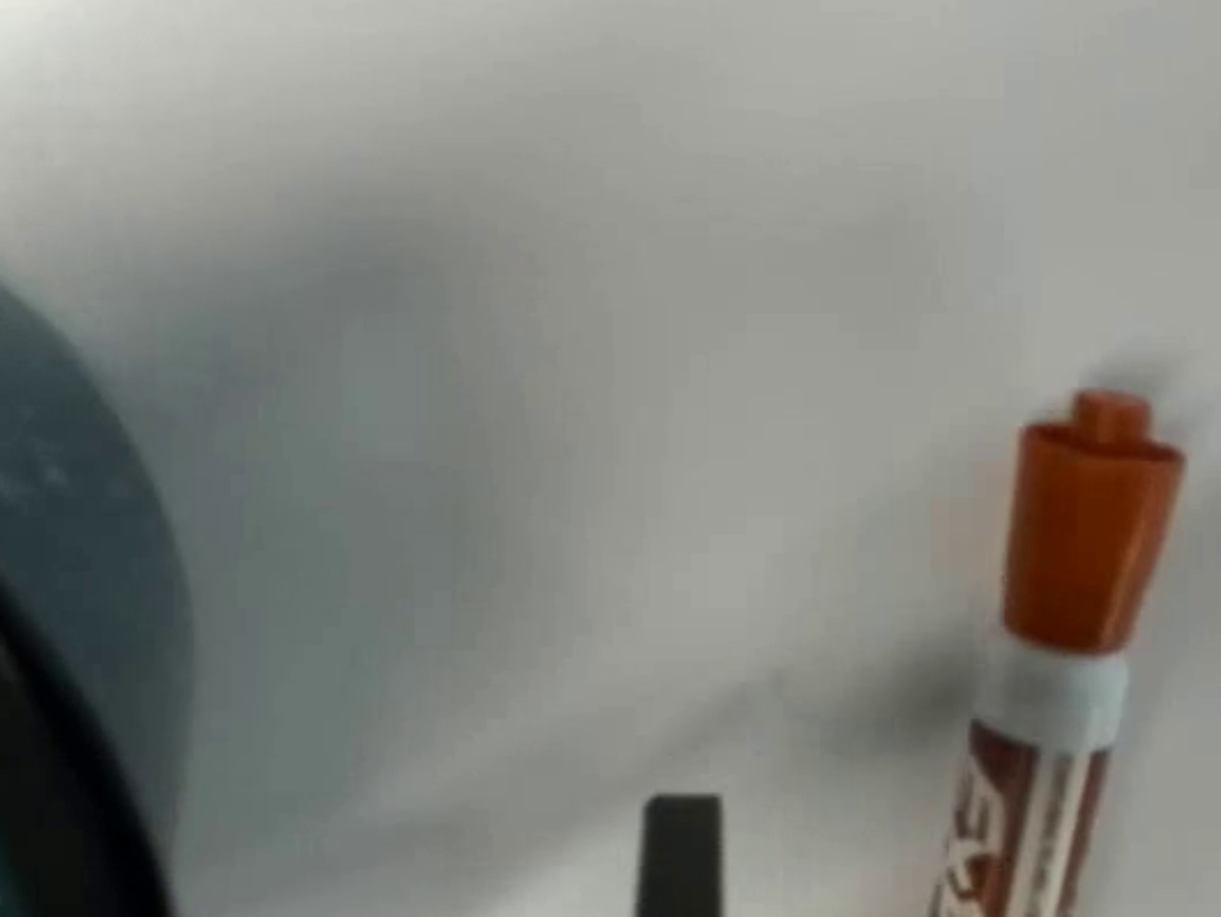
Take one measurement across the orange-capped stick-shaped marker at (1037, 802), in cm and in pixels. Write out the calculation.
Actual size ≈ 1.8 cm
Edges: (957, 786), (1097, 814)
Size in the image = √((1097 − 957)² + (814 − 786)²) = 143 px
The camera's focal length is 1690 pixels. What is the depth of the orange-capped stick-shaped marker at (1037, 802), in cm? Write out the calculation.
Distance = focal length × actual size / size in the image = 1690 × 1.8 / 143 = 21.3 cm
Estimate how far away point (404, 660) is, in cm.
19.9
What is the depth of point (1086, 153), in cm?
19.8
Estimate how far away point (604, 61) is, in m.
0.183
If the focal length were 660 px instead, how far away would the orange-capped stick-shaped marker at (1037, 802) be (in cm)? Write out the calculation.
Distance = focal length × actual size / size in the image = 660 × 1.8 / 143 = 8.3 cm
